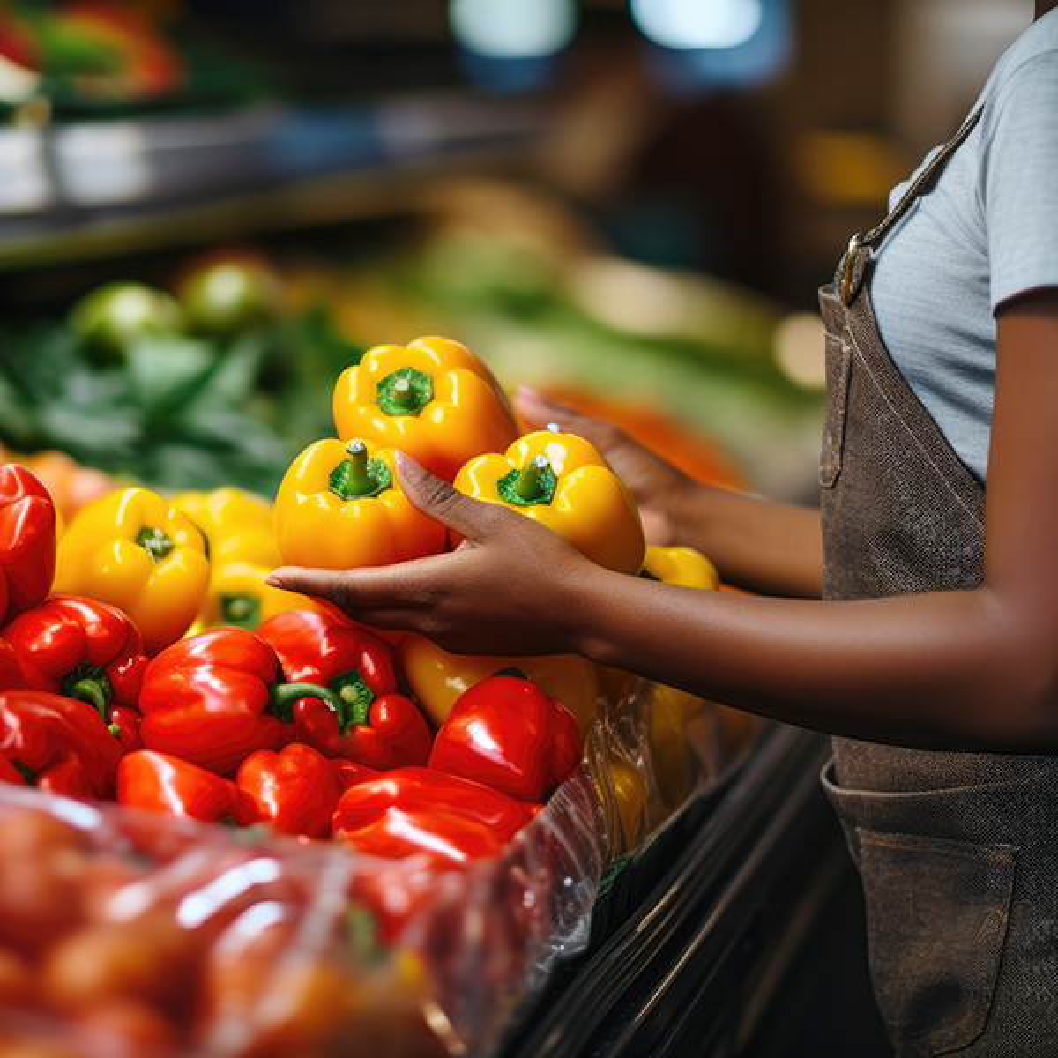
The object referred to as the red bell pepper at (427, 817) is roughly 8.6 cm long.
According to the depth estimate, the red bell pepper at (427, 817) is 72.0 cm from the camera.
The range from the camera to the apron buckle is 77.1 cm.
